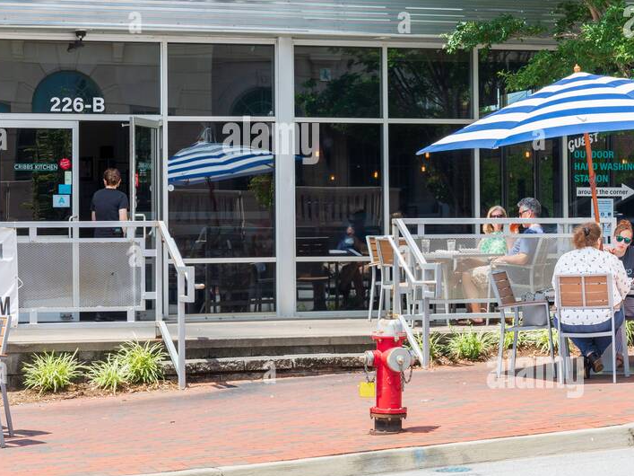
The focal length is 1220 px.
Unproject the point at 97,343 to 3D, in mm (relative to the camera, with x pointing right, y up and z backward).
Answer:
(-2409, -1155, -13352)

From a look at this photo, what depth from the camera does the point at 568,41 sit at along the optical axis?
1597 cm

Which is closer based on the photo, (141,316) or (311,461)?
(311,461)

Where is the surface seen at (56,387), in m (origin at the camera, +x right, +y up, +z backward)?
(-2.76, -1.59, -12.94)

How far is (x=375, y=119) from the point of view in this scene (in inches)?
696

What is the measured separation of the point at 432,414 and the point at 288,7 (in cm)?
806

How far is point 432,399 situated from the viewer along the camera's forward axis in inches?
460

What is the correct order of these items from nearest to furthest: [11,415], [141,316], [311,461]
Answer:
1. [311,461]
2. [11,415]
3. [141,316]

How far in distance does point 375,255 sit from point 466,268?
2039 millimetres

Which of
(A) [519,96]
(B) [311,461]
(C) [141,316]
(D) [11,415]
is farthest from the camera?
(A) [519,96]

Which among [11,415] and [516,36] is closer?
[11,415]

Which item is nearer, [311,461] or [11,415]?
[311,461]

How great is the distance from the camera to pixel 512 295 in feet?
42.3

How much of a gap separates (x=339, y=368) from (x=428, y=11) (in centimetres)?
608

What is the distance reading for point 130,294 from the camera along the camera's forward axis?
531 inches

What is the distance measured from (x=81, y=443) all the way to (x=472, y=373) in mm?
4992

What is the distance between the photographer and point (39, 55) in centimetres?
1661

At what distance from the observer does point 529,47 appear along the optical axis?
1829 centimetres

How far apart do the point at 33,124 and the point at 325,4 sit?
4.43 m

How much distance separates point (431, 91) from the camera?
1801 cm

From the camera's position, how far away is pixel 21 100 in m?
16.5

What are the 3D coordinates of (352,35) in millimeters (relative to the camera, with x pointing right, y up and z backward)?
(514, 2889, -17340)

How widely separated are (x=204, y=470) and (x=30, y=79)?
9363mm
